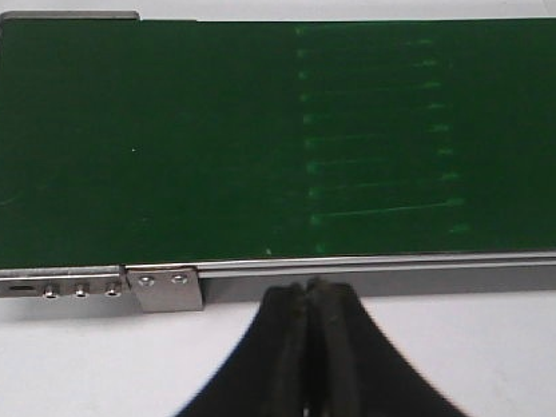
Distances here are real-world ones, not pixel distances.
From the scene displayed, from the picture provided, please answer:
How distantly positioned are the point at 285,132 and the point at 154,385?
0.502 feet

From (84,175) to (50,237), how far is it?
0.04 m

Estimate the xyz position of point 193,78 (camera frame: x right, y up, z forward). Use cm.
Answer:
(-4.7, 7.2, 36.3)

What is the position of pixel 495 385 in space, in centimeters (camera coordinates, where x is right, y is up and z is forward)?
(12.1, -9.8, 36.7)

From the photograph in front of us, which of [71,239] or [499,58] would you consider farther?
[499,58]

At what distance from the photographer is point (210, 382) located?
8.6 centimetres

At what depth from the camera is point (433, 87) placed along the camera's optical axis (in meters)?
0.37

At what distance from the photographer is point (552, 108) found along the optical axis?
363 mm

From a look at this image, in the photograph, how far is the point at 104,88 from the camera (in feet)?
1.17

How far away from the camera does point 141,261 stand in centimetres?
31.7

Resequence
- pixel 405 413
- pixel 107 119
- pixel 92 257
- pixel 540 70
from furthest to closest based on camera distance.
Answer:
pixel 540 70 → pixel 107 119 → pixel 92 257 → pixel 405 413

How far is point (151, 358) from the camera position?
1.205ft

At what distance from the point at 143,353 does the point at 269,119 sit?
14.6 cm

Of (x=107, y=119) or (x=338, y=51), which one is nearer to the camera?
(x=107, y=119)

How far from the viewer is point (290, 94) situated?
361mm

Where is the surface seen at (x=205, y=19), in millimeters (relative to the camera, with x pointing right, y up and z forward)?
(-52, 135, 466)

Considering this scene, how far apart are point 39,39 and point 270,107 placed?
134 mm

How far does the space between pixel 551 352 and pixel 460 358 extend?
53mm

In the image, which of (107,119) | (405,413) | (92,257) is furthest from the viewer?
(107,119)

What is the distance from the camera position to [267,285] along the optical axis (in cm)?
38.8

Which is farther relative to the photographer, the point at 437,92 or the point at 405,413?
the point at 437,92

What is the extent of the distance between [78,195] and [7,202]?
33 mm

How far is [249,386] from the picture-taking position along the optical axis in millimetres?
84
